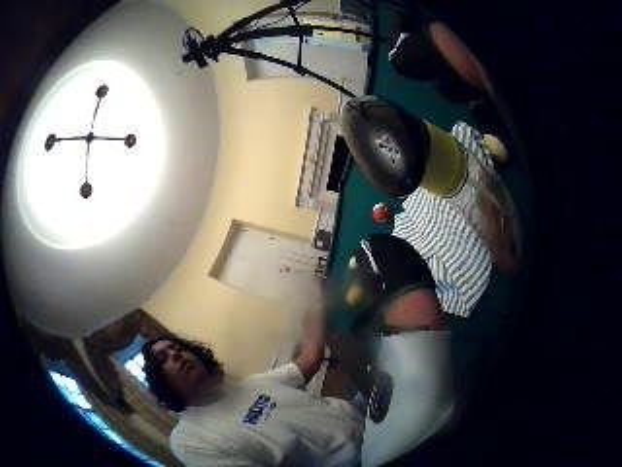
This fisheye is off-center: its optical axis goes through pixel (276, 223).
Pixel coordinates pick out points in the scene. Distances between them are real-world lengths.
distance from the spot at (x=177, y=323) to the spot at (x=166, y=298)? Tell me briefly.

Best guess: 0.69 m.

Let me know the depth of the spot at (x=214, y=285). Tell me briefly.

It's 2.83 m away.

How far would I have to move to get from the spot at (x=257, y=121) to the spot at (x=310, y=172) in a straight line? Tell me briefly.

My estimate is 1.70 m.

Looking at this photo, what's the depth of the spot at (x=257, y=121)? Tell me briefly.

That's 3.03 m.

